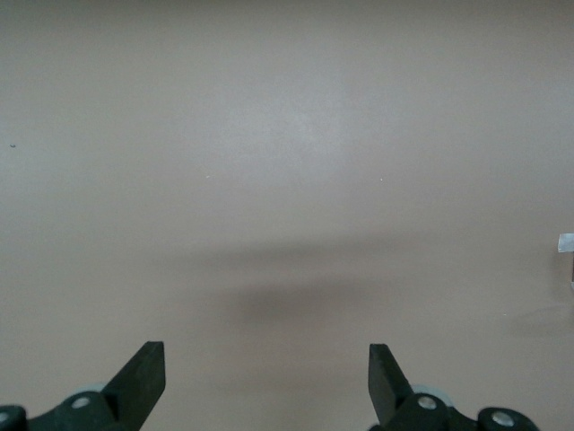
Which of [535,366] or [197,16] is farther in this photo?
[535,366]

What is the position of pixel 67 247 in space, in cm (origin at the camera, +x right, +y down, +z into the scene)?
(-36.4, 4.6, 56.5)

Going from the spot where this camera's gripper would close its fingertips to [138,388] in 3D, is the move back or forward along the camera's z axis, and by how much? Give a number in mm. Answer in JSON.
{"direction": "back", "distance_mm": 39}

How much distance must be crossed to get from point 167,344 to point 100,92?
1.377ft

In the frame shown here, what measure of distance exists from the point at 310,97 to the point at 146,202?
0.308 meters

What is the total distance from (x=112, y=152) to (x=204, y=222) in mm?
181

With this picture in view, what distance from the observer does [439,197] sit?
552mm

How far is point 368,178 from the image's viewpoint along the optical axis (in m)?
0.549

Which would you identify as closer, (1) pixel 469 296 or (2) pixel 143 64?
(2) pixel 143 64

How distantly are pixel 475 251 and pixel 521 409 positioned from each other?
291 mm

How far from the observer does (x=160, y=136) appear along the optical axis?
1.782ft

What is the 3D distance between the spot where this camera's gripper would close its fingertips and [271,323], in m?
0.428

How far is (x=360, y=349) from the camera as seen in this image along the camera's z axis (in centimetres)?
58.1

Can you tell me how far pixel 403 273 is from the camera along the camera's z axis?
0.566m

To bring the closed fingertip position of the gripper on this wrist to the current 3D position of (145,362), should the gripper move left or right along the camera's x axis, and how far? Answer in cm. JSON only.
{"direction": "left", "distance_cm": 4.5}

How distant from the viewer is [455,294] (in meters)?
0.570

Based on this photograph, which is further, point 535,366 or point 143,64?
point 535,366

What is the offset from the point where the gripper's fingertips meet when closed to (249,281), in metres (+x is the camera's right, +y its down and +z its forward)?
(-0.055, 0.039, 0.405)

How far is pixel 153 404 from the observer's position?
0.454 ft

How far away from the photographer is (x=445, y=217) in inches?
21.86

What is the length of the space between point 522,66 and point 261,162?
42.7 centimetres

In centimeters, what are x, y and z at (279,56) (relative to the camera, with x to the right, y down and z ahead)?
(-1.6, -24.9, 52.8)

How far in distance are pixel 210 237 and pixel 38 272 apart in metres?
0.294

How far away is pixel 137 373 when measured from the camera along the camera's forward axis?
12.4 centimetres

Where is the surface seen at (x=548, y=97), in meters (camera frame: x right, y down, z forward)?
(0.400, -0.188, 0.532)
